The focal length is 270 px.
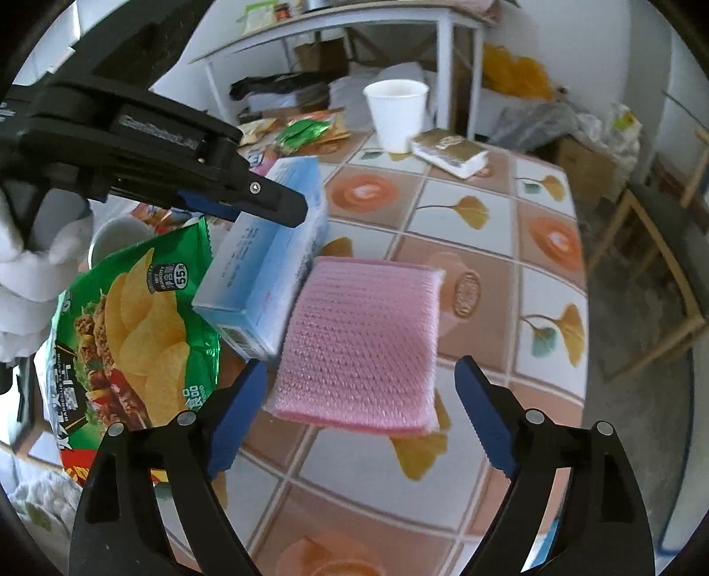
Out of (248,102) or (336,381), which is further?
(248,102)

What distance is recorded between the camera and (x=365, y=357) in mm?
144

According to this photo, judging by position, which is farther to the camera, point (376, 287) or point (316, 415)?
point (376, 287)

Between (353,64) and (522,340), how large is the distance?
1569mm

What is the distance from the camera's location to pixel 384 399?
0.433 ft

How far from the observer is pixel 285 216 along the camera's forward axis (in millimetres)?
124

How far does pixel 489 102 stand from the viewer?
3.420 feet

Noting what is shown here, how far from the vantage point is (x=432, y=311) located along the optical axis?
156 millimetres

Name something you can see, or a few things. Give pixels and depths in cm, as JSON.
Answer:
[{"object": "blue box", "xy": [270, 262], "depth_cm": 13.2}, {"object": "pink sponge", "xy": [359, 340], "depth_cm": 15.0}]

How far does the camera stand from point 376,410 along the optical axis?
13.1cm

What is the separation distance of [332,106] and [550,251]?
123.3 cm

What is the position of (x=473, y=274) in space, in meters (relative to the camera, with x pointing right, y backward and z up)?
(0.089, -0.204, 0.013)

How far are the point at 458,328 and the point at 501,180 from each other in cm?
21.2

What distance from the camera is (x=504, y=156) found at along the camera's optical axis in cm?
30.9

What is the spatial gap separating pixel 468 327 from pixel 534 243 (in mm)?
123

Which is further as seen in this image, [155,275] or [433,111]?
[433,111]

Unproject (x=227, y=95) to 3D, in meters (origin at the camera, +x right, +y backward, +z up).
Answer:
(-0.708, -1.038, 1.039)

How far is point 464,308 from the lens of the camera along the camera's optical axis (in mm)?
188
